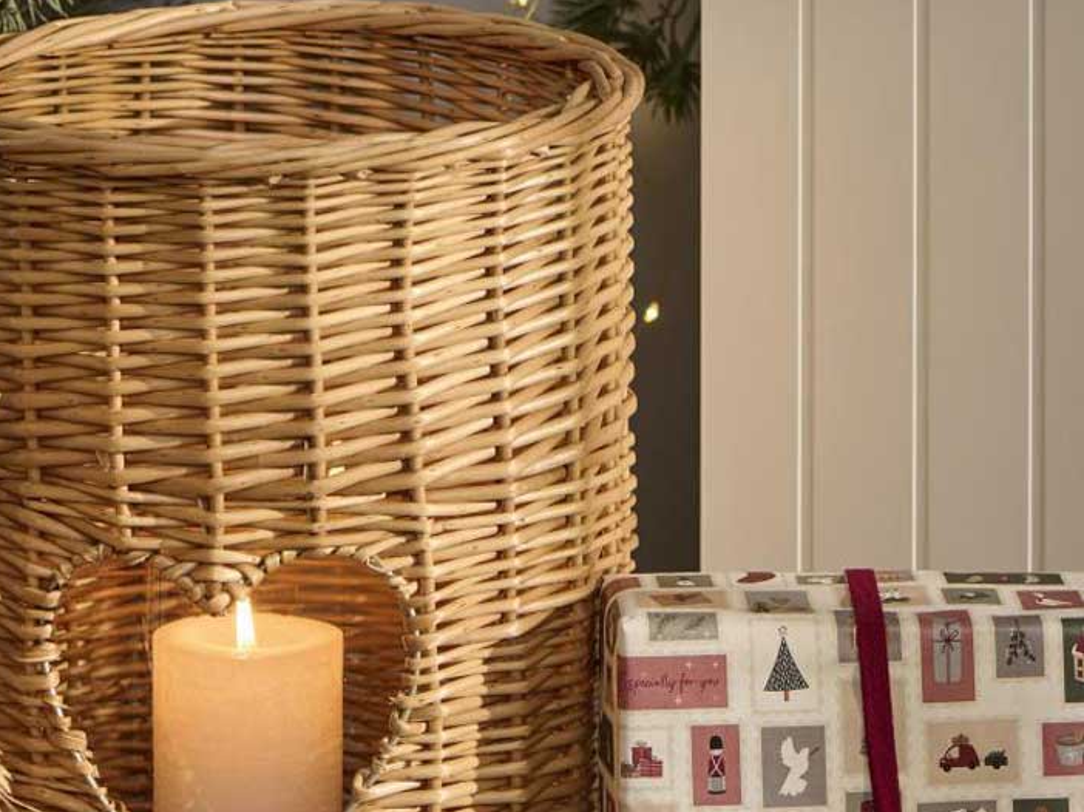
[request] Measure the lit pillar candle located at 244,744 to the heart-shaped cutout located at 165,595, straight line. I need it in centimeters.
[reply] Estimated: 15.4 centimeters.
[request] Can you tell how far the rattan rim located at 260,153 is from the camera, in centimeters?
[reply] The camera is 108.6 centimeters from the rattan rim located at 260,153.
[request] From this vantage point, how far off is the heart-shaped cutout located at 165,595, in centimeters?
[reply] I'd estimate 133.3 centimeters.
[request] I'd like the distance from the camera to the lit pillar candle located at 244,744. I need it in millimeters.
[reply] Around 1194 millimeters.
